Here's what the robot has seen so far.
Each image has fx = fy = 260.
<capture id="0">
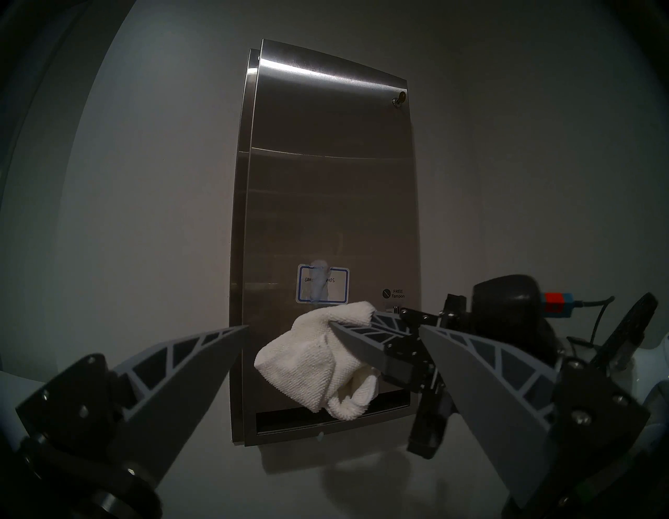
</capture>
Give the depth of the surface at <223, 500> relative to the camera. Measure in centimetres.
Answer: ~36.0 centimetres
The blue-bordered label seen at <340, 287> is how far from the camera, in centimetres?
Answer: ~40.8 centimetres
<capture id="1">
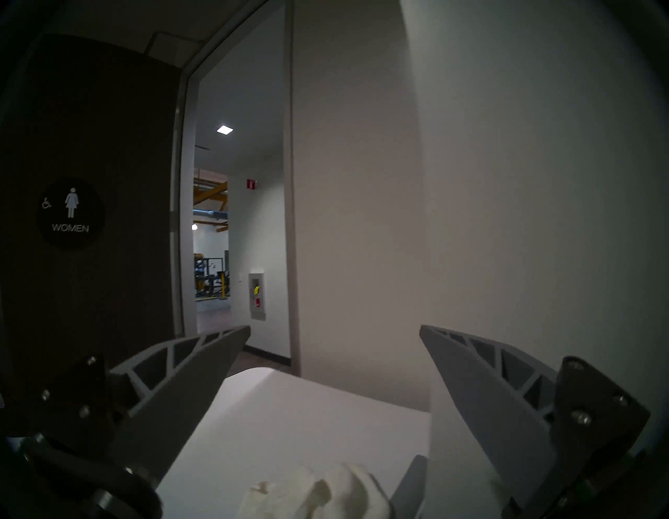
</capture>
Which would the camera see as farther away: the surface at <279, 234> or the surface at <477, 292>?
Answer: the surface at <279, 234>
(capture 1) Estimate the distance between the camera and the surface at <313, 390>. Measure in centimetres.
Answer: ~50.9 centimetres
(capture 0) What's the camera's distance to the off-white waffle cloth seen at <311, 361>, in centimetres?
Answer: ~21.5 centimetres
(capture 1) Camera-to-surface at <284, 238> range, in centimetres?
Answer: ~297.7 centimetres
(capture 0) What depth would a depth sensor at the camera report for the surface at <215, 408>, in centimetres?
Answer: ~37.8 centimetres
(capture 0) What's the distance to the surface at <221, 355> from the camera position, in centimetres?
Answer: ~8.9 centimetres
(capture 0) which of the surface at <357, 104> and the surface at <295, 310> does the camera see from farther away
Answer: the surface at <357, 104>
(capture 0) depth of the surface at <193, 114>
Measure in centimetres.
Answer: ~40.4 centimetres
